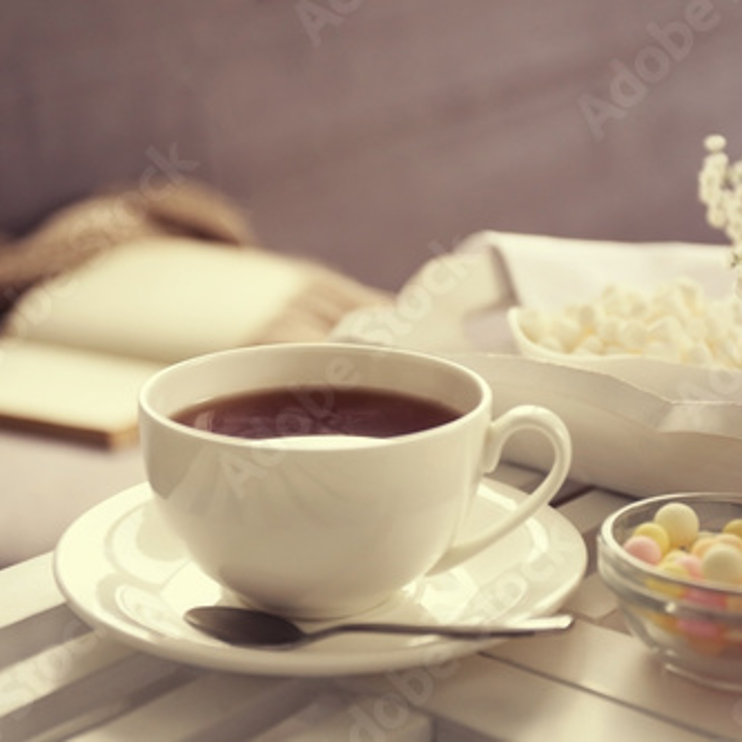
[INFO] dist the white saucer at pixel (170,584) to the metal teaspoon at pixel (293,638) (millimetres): 55
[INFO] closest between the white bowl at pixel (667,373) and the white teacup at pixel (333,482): white teacup
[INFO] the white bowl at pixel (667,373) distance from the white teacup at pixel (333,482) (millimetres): 179
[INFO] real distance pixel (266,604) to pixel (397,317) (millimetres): 212
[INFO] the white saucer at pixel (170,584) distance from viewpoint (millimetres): 619
